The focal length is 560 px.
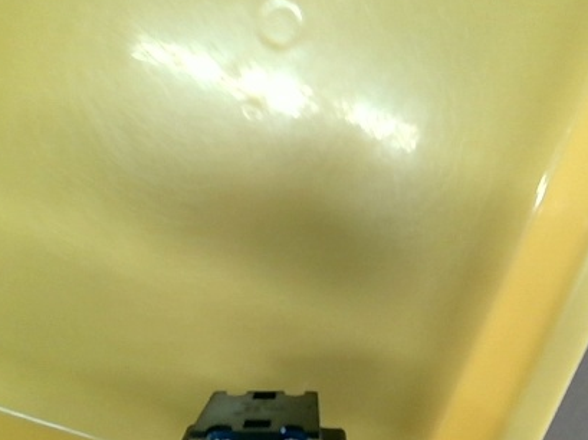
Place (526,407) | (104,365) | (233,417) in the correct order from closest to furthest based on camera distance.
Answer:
1. (233,417)
2. (526,407)
3. (104,365)

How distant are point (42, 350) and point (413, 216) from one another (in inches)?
5.84

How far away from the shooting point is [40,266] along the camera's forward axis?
20.6cm

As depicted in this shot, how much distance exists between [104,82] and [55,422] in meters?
0.131

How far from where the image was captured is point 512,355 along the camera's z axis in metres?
0.193

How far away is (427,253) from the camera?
0.666 feet

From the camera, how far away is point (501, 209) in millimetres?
201

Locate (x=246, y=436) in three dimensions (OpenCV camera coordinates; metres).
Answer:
(-0.010, 0.048, 0.120)

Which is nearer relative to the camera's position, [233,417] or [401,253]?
[233,417]

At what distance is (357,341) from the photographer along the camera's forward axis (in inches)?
8.15

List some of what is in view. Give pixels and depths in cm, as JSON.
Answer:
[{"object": "yellow tray", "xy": [275, 200], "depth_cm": 20.2}]

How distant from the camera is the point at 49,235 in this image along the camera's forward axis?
0.670 feet

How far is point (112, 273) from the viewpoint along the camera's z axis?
0.675 feet

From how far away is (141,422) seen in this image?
213 mm

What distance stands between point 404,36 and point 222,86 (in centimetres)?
6.5

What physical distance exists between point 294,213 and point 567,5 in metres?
0.117

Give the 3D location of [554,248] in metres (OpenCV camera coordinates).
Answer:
(0.090, 0.010, 0.190)
